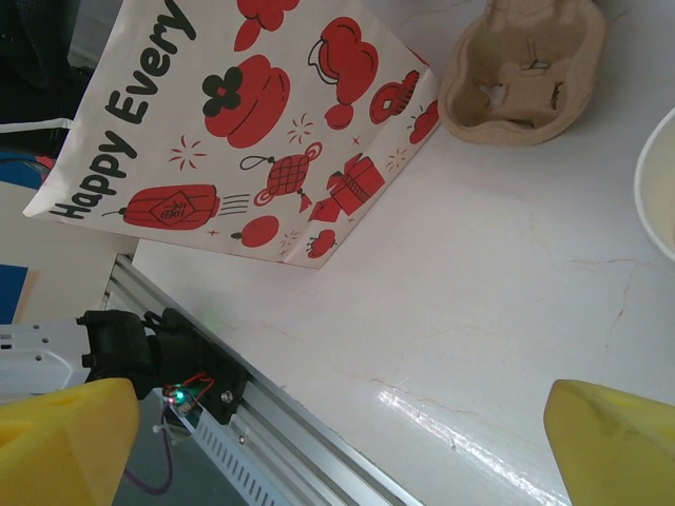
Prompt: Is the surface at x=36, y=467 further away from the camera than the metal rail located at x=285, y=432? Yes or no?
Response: No.

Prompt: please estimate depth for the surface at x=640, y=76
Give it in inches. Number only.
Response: 11.1

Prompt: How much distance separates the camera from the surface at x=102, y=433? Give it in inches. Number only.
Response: 3.3

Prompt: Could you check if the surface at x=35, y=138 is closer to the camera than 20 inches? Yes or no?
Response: Yes.

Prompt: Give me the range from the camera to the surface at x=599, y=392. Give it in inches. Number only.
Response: 3.3

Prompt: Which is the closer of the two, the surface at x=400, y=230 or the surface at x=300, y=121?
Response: surface at x=300, y=121

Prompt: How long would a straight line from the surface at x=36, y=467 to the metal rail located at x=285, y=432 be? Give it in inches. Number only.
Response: 15.4

